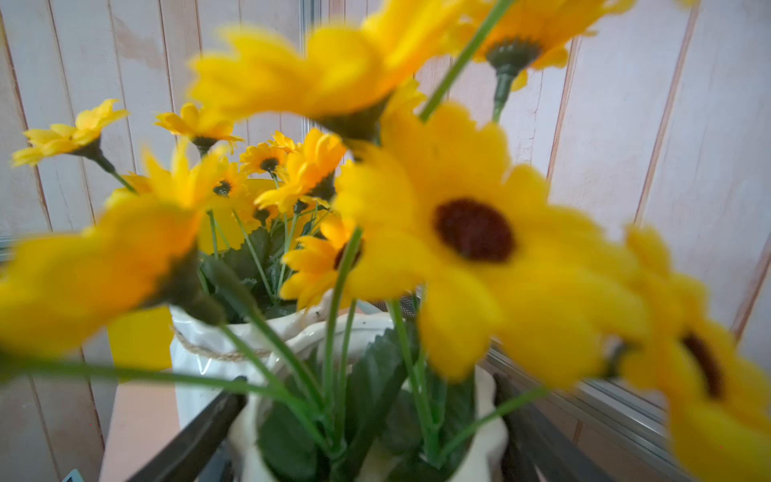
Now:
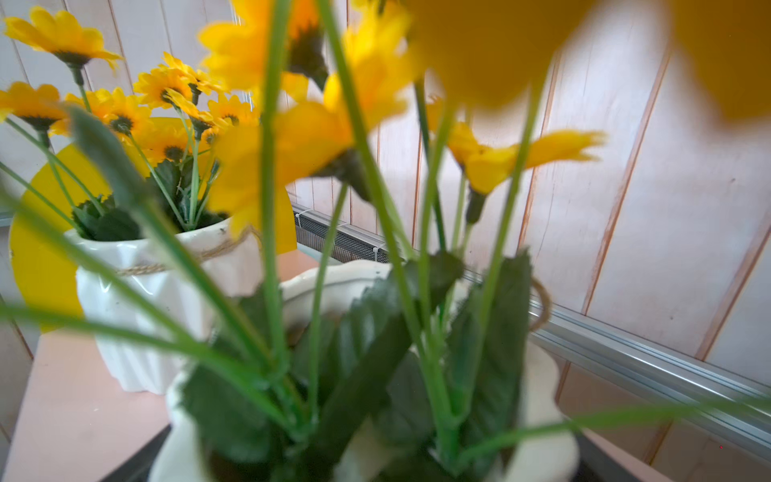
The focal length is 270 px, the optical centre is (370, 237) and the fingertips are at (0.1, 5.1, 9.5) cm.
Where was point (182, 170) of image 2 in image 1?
[272, 236]
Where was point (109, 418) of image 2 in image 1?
out of view
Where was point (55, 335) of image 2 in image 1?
[131, 385]
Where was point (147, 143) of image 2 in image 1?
[240, 206]
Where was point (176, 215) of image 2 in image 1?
[264, 283]
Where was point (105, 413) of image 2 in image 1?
out of view
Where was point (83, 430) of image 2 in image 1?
out of view
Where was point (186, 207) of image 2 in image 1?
[274, 274]
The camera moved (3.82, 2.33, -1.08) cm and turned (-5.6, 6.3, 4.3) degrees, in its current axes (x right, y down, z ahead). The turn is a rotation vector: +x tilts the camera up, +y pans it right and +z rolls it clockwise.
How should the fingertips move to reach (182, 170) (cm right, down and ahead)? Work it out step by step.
In image 1: (272, 236)
Lens distortion: small
With the camera's turn undone = (272, 236) rotated by (5.6, -6.3, -4.3) degrees = (236, 218)
Disparity in x = 236 − 182 = 54 px
Pixels from centre = 236 − 370 = -134 px
Depth = (focal length × move right − pixels from centre × move ahead) ÷ disparity = (270 × 3.82 − (-134) × (-1.08)) ÷ 54 = (1031.4 − 144.72) ÷ 54 = 886.68 ÷ 54 = 16.4 cm
Right of the camera ≈ -11.4 cm
Down from the camera ≈ -3.8 cm
From the fingertips = (right, down, depth) − fingertips = (-11.4, -3.8, 16.4) − (0.1, 5.1, 9.5) = (-11.5, -8.9, 6.9) cm
Between the fingers? no
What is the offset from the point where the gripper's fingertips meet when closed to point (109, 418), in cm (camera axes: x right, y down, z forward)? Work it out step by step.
In image 1: out of view, so can't triangulate
Estimated depth ≈ 13.9 cm
Right of the camera ≈ -13.5 cm
Down from the camera ≈ 8.7 cm
From the fingertips = (right, down, depth) − fingertips = (-13.5, 8.7, 13.9) − (0.1, 5.1, 9.5) = (-13.6, 3.6, 4.4) cm
Between the fingers? no
